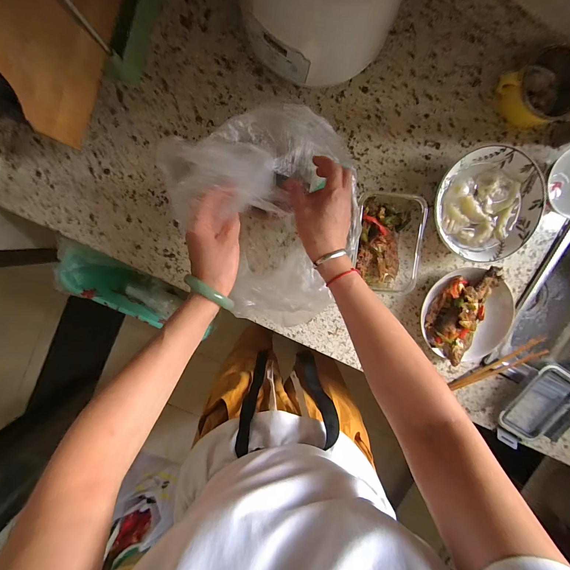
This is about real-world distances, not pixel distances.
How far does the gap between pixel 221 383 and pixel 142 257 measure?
0.975 feet

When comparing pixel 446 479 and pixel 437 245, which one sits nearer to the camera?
pixel 446 479

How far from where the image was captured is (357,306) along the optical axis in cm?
32.8

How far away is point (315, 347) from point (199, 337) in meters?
0.25

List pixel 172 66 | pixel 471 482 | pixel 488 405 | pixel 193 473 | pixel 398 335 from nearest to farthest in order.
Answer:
pixel 471 482
pixel 398 335
pixel 193 473
pixel 172 66
pixel 488 405

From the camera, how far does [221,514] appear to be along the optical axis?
0.22m

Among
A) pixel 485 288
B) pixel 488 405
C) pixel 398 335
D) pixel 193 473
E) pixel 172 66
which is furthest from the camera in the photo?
pixel 488 405

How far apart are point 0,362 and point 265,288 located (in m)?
2.31

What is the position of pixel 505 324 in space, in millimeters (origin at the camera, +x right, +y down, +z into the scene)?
(396, 71, 509)

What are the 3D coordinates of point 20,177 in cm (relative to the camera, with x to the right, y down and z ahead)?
(-41.6, -16.9, 45.1)

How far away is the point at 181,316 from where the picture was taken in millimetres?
310

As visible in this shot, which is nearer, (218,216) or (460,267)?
(218,216)

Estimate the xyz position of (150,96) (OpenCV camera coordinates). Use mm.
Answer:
(-208, -291, 445)

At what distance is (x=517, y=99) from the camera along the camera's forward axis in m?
0.43

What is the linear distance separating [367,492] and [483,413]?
369mm

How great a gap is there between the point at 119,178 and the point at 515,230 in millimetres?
647

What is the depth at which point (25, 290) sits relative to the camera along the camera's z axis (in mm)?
1719

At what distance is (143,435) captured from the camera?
30.6cm

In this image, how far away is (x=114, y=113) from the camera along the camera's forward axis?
44.4cm

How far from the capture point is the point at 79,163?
45.3cm

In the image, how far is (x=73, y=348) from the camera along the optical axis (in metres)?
1.32

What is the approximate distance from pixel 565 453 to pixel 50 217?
3.488 feet
